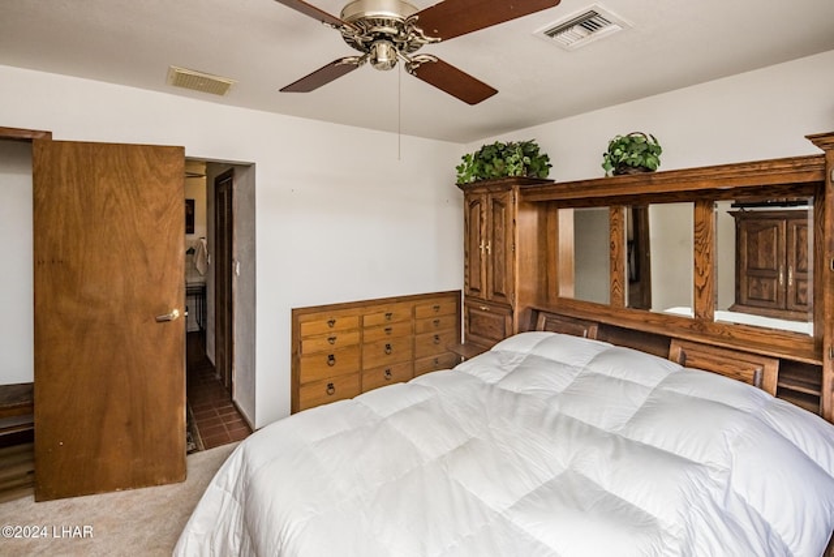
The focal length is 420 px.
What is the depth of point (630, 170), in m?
2.541
